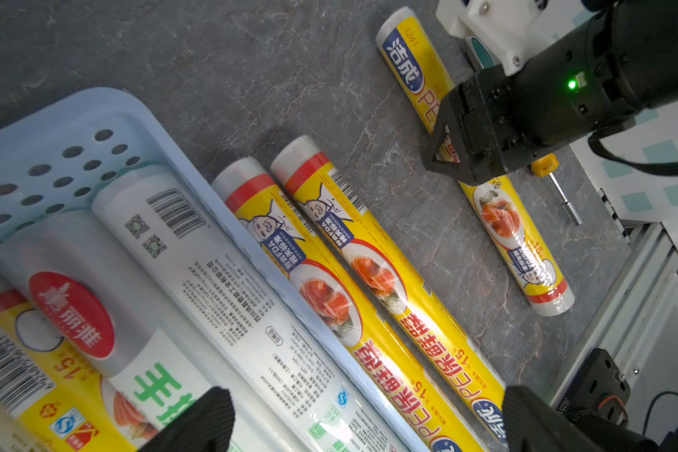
Gripper-to-light blue basket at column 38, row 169 alignment offset, please. [m]
0.145 m left and 0.059 m up
How much farther forward along the gripper's pointing direction is the light blue basket than the fingertips (m)?
around 0.065 m
